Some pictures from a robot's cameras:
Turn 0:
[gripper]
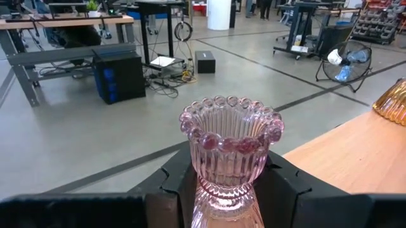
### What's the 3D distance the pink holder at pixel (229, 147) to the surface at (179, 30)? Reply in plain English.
It's about 3.25 metres.

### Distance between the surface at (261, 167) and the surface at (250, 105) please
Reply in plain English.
Roughly 0.03 metres.

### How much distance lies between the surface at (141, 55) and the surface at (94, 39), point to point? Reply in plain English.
It's about 0.95 metres.

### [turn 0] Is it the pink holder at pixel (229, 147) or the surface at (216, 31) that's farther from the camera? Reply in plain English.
The surface at (216, 31) is the more distant one.

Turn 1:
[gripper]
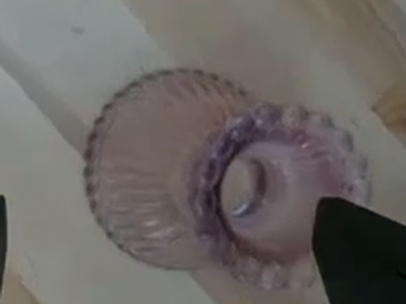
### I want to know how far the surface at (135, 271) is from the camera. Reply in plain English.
I'd estimate 0.21 metres.

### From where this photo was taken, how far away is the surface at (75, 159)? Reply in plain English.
It's roughly 0.20 metres from the lens.

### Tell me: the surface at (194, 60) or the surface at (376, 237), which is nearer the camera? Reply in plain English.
The surface at (376, 237).

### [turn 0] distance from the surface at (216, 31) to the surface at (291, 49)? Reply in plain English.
They're about 2.52 metres apart.

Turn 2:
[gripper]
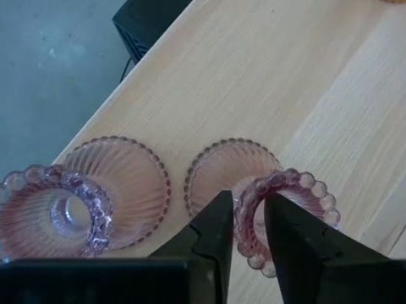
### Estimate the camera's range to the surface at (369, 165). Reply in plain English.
The camera is 0.19 metres from the surface at (369, 165).

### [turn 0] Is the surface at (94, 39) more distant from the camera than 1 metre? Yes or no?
yes

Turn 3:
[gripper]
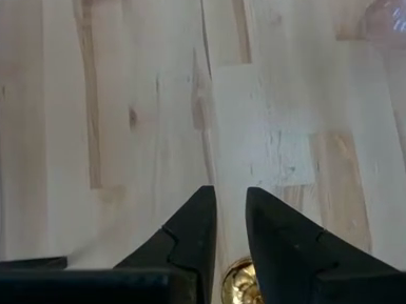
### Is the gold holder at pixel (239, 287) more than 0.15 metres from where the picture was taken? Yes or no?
yes

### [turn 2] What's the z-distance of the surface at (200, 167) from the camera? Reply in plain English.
Its depth is about 0.18 metres.

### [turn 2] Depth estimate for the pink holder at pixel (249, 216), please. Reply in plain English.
Looks like 0.10 metres.

